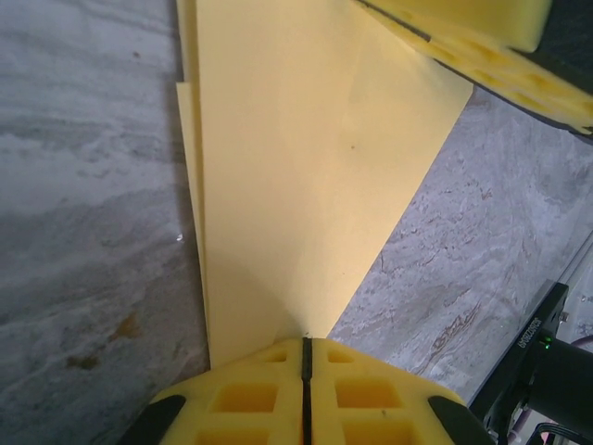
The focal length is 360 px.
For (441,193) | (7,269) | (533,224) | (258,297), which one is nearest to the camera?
(7,269)

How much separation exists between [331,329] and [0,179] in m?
0.081

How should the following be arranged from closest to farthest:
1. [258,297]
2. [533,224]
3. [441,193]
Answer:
[258,297], [441,193], [533,224]

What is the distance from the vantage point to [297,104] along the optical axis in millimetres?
73

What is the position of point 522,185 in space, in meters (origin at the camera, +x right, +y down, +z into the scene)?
(0.119, -0.020, 0.194)

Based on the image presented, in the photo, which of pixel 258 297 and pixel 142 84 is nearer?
pixel 142 84

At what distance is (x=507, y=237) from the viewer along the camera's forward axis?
0.199 metres

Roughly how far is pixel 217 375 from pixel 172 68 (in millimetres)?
56

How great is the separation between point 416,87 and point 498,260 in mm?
139

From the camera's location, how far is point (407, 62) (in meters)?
0.093

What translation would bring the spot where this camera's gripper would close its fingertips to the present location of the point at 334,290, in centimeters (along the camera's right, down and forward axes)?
(0.8, -1.7, 0.6)

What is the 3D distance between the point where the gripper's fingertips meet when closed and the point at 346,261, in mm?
28

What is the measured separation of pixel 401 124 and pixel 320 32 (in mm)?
38

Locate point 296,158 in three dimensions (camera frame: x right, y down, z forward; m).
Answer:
(-0.001, -0.013, 0.076)

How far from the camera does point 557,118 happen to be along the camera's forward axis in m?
0.083

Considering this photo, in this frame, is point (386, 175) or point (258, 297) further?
point (386, 175)

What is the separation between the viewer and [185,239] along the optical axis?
6.4 cm

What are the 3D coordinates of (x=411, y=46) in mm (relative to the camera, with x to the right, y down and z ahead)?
(28, -44, 91)

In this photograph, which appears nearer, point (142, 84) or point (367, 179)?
point (142, 84)

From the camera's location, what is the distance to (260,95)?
0.066 meters

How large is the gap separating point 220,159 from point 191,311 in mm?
29

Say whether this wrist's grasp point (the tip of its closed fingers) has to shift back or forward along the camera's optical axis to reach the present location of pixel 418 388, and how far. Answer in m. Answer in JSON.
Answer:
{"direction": "back", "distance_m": 0.027}

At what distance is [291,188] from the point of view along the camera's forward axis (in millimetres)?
78

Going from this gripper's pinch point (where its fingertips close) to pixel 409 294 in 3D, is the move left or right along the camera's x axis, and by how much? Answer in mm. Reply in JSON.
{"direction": "right", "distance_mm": 38}

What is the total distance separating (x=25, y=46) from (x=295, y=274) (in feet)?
0.204

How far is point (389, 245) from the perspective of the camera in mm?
113

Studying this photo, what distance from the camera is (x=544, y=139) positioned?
201 millimetres
